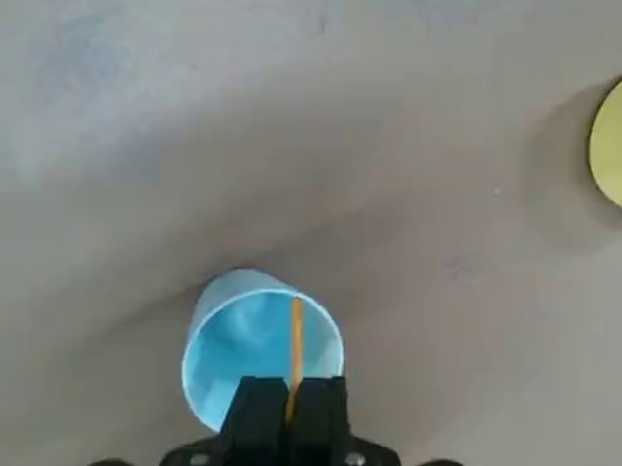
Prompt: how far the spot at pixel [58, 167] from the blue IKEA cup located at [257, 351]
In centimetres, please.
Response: ~15.2 centimetres

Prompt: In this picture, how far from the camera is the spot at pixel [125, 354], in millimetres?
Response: ~296 millimetres

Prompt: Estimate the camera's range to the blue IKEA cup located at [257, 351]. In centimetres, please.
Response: ~30.0 centimetres

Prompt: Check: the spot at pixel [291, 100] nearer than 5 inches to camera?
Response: no

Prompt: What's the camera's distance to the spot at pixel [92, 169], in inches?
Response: ~10.5 inches

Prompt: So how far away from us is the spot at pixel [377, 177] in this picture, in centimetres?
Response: ~30.3 centimetres

